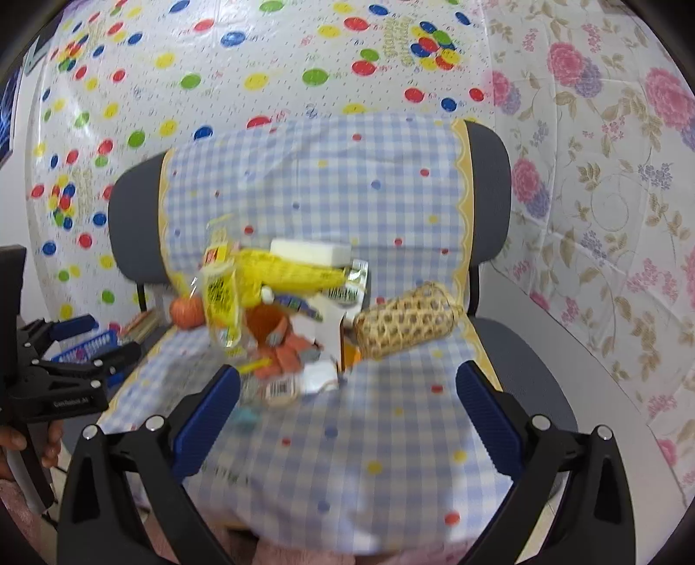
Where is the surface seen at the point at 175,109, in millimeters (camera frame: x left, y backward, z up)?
(367, -382, 393)

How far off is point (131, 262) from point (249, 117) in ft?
1.308

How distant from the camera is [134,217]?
1.366ft

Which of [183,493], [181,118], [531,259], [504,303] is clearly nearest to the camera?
[183,493]

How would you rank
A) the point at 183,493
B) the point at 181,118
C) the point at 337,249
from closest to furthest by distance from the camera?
1. the point at 183,493
2. the point at 337,249
3. the point at 181,118

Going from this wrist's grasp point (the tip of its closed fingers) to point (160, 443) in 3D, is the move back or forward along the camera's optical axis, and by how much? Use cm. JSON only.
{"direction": "back", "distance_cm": 7.5}

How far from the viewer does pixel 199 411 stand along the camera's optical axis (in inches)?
2.85

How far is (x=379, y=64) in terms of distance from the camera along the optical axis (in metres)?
0.408

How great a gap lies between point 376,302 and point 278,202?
243mm

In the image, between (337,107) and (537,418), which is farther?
(337,107)

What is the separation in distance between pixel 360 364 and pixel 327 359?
0.052 meters

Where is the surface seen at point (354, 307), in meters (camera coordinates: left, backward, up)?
(-0.012, -0.405, -0.022)

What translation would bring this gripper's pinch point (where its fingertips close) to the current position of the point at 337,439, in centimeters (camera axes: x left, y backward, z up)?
(1.1, -12.6, -11.9)

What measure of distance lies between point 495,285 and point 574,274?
297mm

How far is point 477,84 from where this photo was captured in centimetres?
45.5

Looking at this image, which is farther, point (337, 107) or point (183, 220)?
point (337, 107)

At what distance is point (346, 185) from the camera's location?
1.315 ft

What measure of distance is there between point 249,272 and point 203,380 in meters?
0.175

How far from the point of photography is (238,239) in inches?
16.58

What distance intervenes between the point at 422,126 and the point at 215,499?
58.0 cm

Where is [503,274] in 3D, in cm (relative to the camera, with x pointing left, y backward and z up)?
(-43.8, -65.8, 5.3)

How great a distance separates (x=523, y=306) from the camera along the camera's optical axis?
0.587 metres

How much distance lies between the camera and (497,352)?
34.7cm

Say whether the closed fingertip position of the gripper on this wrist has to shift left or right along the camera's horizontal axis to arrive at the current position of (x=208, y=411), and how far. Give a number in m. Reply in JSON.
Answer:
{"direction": "left", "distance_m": 0.049}

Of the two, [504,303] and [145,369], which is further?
[504,303]

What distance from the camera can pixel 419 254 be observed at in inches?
17.07

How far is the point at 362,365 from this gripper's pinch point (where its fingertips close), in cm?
23.9
